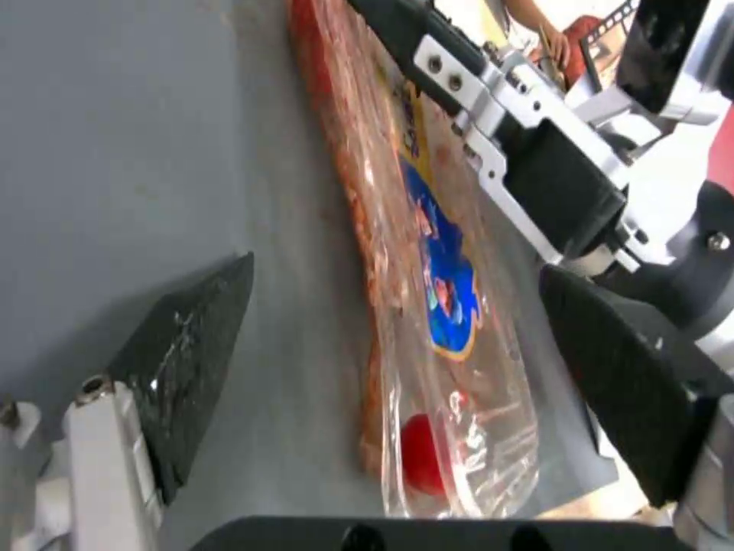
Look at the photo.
Prompt: From the camera's point of view, is the spot at column 631, row 218 or the spot at column 167, row 300 farther away?
Response: spot at column 631, row 218

Prompt: How far from the camera would you say the spot at column 299, row 291 is? (Unit: cm) Roughly is fine. Leave out the unit.
Response: 14

Prompt: Camera-to-spot at column 280, row 225 range? (Unit: cm) Roughly is fine. Leave out the unit.
Response: 15

Prompt: Which one is farther, camera-wise: the spot at column 130, row 210 or the spot at column 309, row 97?
Response: spot at column 309, row 97

Prompt: Depth to the spot at column 563, row 390, please. (Unit: cm) Roughly is fine. Leave out the unit.
Response: 32

